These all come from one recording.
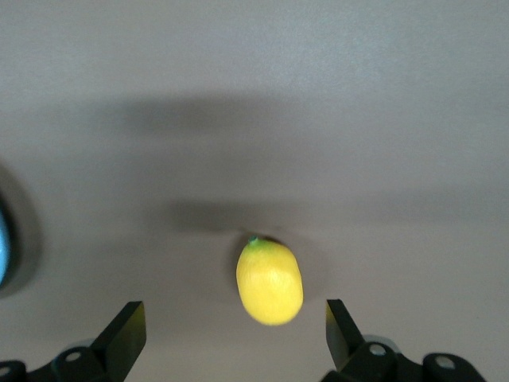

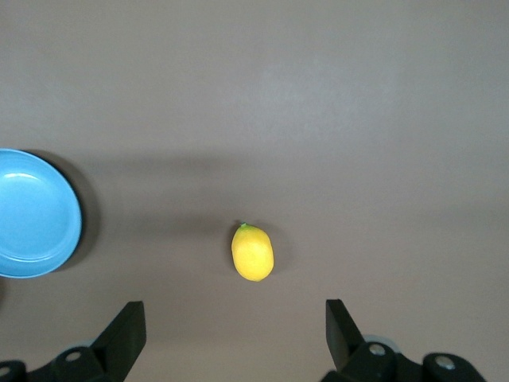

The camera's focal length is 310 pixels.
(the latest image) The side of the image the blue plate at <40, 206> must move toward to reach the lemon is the right.
